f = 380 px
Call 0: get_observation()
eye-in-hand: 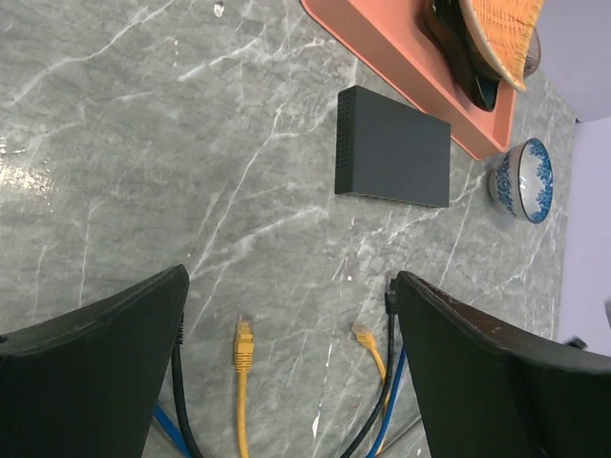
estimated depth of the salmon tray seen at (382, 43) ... 35.7cm
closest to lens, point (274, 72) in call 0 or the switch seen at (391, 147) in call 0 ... point (274, 72) in call 0
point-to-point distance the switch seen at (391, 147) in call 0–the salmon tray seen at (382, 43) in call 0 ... 9.9cm
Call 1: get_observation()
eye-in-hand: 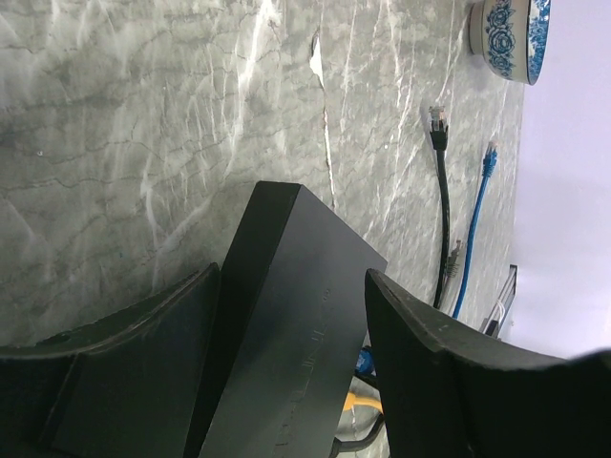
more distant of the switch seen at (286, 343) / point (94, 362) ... the switch seen at (286, 343)
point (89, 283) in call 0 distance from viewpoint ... 23.2cm
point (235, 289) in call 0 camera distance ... 29.4cm
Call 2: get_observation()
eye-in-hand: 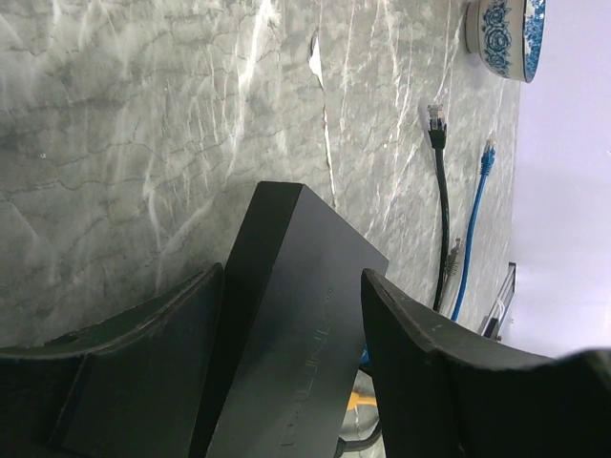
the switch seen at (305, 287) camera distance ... 16.3cm
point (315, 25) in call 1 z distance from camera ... 18.4cm
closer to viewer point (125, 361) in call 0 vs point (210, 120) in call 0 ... point (125, 361) in call 0
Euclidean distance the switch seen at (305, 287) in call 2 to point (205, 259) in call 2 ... 4.5cm
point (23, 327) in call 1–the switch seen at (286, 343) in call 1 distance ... 9.2cm
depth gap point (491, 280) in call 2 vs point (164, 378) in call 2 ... 52.9cm
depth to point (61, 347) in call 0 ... 7.3cm
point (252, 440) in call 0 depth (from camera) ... 30.3cm
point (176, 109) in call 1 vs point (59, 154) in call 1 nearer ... point (59, 154) in call 1
